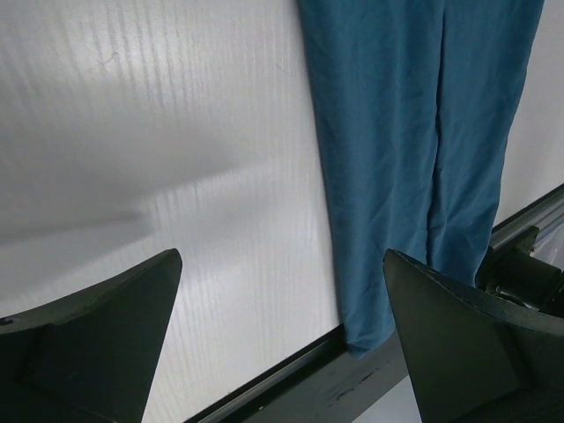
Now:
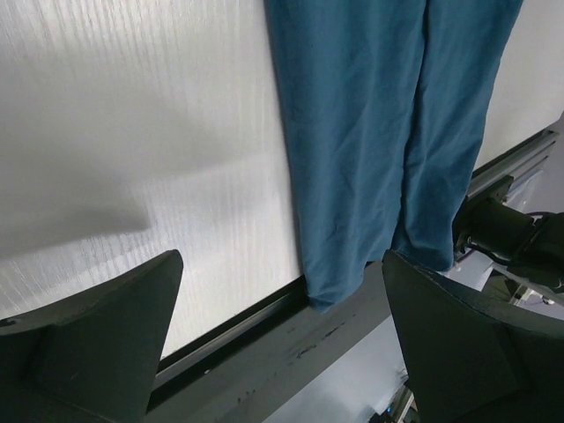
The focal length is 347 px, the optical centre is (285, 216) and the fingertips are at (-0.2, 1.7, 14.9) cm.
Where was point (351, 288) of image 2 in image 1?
[384, 336]
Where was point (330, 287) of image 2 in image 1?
[366, 334]
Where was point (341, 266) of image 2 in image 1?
[375, 316]
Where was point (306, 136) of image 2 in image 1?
[345, 215]
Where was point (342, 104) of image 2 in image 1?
[373, 189]
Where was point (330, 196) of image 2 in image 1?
[364, 258]
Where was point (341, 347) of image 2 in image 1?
[376, 392]
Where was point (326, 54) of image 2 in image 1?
[360, 157]
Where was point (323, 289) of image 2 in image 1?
[360, 336]
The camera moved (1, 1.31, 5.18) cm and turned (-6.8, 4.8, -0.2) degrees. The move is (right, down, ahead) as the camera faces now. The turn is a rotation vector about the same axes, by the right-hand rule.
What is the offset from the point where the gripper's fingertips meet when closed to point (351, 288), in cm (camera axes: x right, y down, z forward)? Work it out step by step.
Same point in image 1: (384, 336)
Lens distortion: small
Without the rotation = (384, 336) rotated by (6.8, -4.8, 0.2) degrees = (350, 290)
Shift in y = 290 − 288 = 2 px, too small to triangulate
Depth by eye ≈ 28.6 cm
Right of the camera = (x − centre x) × depth ÷ focal length = (351 − 285) × 28.6 ÷ 347 = 5.4 cm
Down from the camera = (y − centre y) × depth ÷ focal length = (288 − 216) × 28.6 ÷ 347 = 5.9 cm
From the fingertips = (right, down, depth) − fingertips = (5.4, 5.9, 28.6) − (-0.2, 1.7, 14.9) = (5.6, 4.2, 13.7) cm
Would the fingertips close on that exact spot? no
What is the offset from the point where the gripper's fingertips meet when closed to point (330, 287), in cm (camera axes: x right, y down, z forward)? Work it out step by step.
Same point in image 1: (366, 334)
Lens distortion: small
Without the rotation = (366, 334) rotated by (6.8, -4.8, 0.2) degrees = (333, 288)
Shift in x = 333 − 330 = 3 px, too small to triangulate
Depth by eye ≈ 26.7 cm
Right of the camera = (x − centre x) × depth ÷ focal length = (330 − 285) × 26.7 ÷ 347 = 3.5 cm
Down from the camera = (y − centre y) × depth ÷ focal length = (287 − 216) × 26.7 ÷ 347 = 5.5 cm
From the fingertips = (right, down, depth) − fingertips = (3.5, 5.5, 26.7) − (-0.2, 1.7, 14.9) = (3.7, 3.8, 11.8) cm
Would the fingertips close on that exact spot? no
